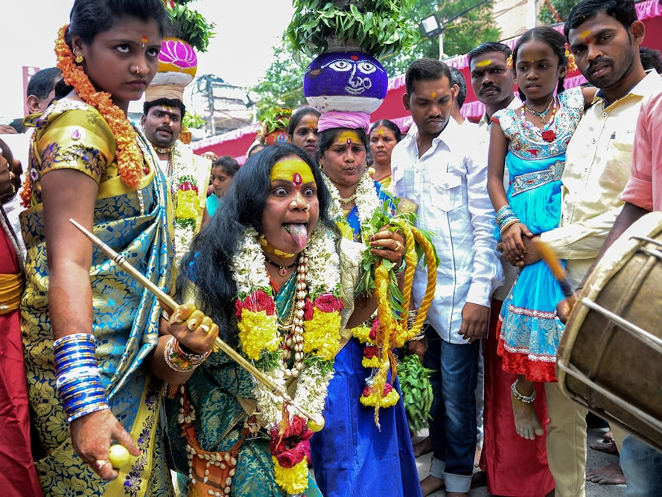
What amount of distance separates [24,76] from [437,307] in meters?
11.3

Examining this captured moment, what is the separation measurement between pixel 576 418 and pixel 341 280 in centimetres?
166

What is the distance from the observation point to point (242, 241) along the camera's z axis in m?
2.74

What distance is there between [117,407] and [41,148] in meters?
0.92

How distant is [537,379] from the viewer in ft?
10.7

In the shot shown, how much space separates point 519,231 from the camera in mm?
3509

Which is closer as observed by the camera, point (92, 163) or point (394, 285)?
point (92, 163)

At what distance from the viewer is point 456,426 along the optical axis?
4.01 meters

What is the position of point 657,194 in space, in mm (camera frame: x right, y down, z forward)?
(1216, -202, 2272)

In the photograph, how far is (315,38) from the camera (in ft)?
12.8

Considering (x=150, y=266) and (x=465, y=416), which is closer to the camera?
(x=150, y=266)

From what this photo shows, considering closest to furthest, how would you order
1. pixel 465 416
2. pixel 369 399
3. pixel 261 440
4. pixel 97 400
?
1. pixel 97 400
2. pixel 261 440
3. pixel 369 399
4. pixel 465 416

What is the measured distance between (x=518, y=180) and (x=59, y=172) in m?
2.65

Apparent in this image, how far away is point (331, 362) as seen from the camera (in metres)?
2.78

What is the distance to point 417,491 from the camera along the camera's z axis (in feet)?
11.1

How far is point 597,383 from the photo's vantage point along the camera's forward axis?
1703 millimetres

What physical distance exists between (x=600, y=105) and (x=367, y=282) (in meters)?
1.74

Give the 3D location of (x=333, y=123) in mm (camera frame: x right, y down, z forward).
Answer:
(14, -807, 3916)

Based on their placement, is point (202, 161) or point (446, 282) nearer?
point (446, 282)

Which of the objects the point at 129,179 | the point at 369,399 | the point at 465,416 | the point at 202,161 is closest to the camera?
the point at 129,179

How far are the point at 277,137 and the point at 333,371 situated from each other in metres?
3.69

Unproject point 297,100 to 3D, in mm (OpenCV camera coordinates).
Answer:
(-1612, -7083, 29139)

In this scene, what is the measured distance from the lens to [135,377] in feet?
7.28
